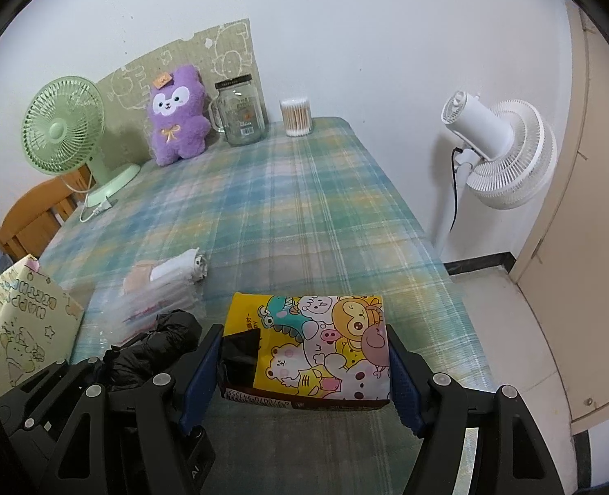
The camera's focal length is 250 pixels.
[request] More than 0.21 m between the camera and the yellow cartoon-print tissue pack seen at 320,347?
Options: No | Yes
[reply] No
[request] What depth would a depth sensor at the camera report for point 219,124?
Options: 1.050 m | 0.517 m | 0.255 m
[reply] 0.517 m
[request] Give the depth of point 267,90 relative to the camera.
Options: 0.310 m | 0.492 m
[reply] 0.492 m
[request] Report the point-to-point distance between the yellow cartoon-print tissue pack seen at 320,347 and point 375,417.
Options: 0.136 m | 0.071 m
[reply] 0.071 m
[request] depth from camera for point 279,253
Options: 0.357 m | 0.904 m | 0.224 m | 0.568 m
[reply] 0.224 m
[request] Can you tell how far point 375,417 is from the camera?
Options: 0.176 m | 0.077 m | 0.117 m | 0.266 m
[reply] 0.117 m
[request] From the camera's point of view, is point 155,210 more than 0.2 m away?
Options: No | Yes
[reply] Yes
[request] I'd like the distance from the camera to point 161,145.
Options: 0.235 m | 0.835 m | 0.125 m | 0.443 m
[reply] 0.443 m
